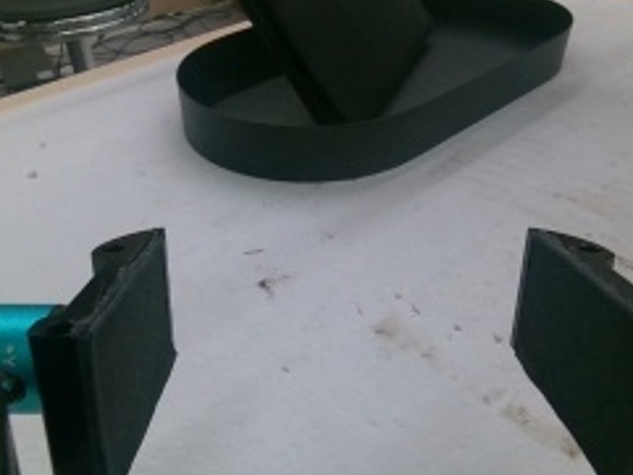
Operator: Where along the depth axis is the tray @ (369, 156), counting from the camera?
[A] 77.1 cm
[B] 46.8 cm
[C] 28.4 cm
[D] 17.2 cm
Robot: [C] 28.4 cm
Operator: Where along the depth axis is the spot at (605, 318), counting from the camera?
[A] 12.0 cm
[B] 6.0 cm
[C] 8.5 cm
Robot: [C] 8.5 cm
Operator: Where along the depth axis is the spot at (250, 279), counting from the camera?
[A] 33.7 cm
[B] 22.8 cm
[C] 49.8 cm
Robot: [B] 22.8 cm
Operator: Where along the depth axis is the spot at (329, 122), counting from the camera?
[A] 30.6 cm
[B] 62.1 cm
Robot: [A] 30.6 cm
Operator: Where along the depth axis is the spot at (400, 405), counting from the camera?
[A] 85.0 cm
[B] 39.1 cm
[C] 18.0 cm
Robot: [C] 18.0 cm
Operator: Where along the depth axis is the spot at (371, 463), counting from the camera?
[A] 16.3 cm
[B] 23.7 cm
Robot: [A] 16.3 cm
